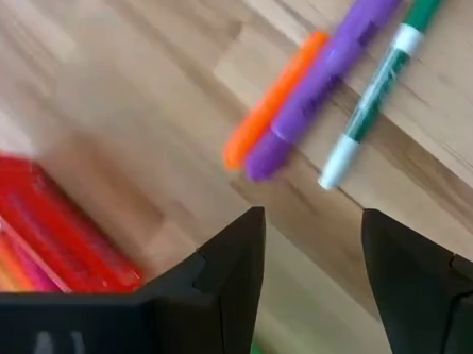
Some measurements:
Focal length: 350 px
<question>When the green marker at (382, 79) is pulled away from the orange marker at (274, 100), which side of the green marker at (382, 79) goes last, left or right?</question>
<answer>Left.</answer>
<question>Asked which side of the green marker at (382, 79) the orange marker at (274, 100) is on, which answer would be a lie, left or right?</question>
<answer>Right.</answer>
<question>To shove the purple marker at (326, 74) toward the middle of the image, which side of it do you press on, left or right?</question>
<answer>Right.</answer>
